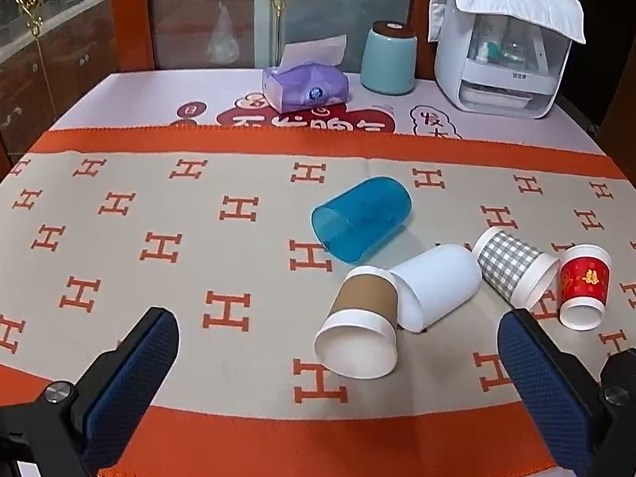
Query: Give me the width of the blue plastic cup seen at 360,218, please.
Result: 0.071 meters
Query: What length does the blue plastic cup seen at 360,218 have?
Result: 0.113 meters
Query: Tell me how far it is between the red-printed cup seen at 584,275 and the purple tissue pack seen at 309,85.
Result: 0.521 meters
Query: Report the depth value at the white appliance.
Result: 0.623 meters
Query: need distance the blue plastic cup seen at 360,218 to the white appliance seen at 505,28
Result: 0.521 meters
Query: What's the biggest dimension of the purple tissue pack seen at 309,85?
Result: 0.155 meters
